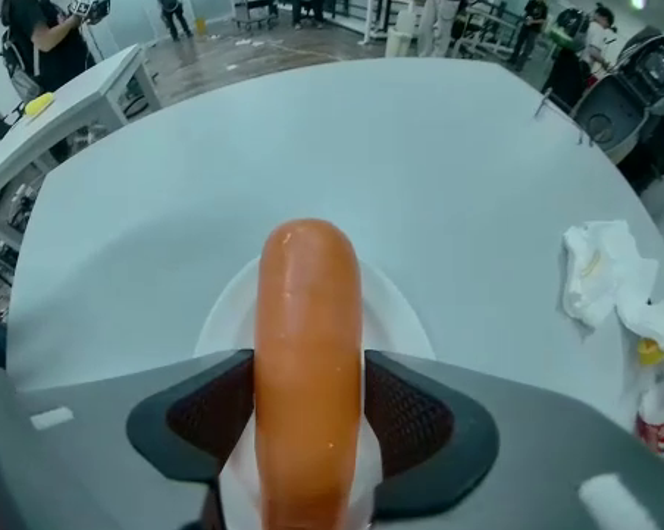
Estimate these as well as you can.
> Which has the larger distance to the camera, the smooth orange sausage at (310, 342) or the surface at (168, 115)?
Farther: the surface at (168, 115)
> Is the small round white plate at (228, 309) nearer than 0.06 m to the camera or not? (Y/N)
N.
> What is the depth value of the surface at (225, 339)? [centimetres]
I'd say 13.0 cm.
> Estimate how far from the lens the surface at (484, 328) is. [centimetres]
Close to 13.3 cm.
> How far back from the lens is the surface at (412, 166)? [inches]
The depth is 7.2 in.
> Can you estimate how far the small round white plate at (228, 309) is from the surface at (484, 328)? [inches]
I'd say 6.6 in.
